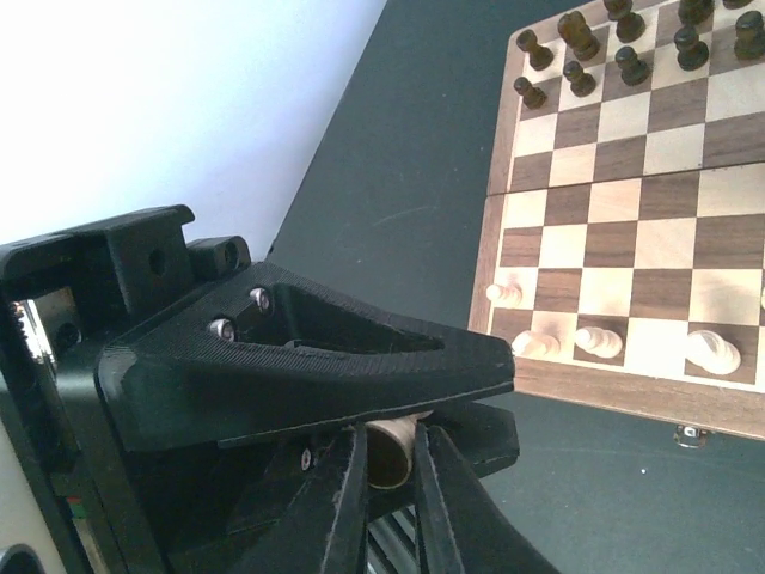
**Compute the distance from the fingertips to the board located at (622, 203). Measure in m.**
0.262

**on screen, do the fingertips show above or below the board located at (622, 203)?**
below

